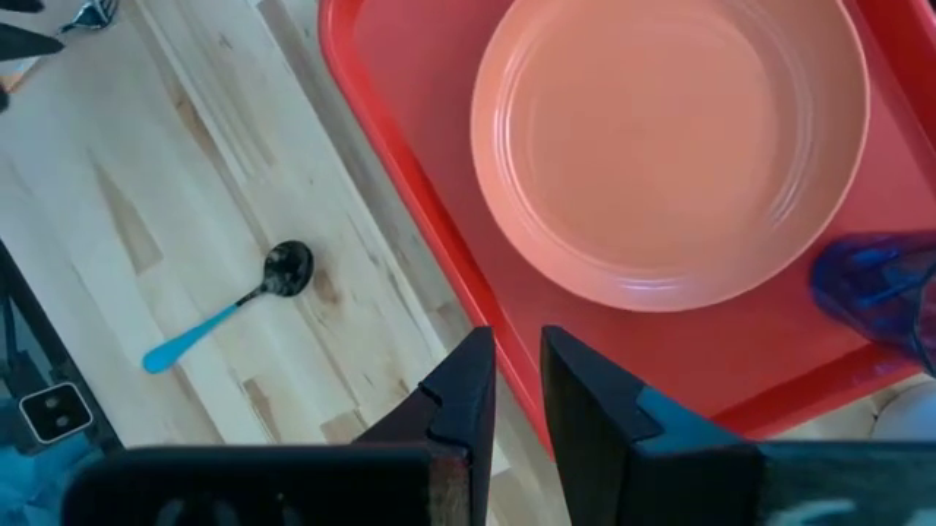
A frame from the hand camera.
**After mirroring the image left-to-right, on which side of the gripper, right or left, would the handle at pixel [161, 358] sit?**
Right.

**If the gripper sweeps from the far left of the camera view to the far right, does it pass the handle after or before passing its current position?**
Before.

